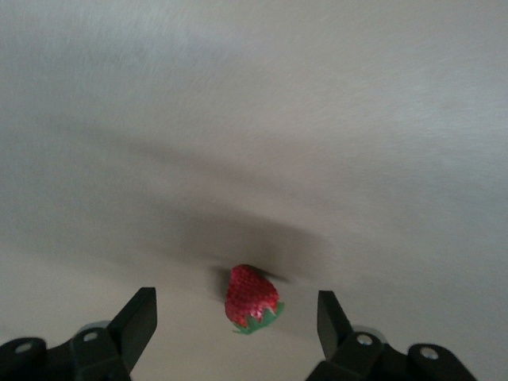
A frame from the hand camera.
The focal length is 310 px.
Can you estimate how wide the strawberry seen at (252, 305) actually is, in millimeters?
30 millimeters
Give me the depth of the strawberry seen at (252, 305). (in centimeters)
16.8 centimeters
